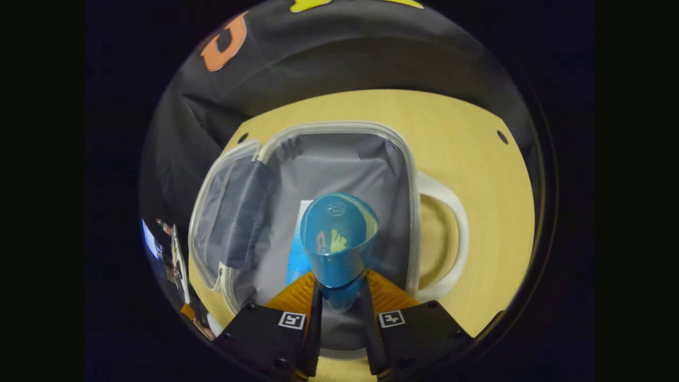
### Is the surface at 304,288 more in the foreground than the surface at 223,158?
yes

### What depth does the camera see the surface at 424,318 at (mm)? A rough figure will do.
59

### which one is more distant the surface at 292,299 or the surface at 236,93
surface at 236,93

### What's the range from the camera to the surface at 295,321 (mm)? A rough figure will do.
64

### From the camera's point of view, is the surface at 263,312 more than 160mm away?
no

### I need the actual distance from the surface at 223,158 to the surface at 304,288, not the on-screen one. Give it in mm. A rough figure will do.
380

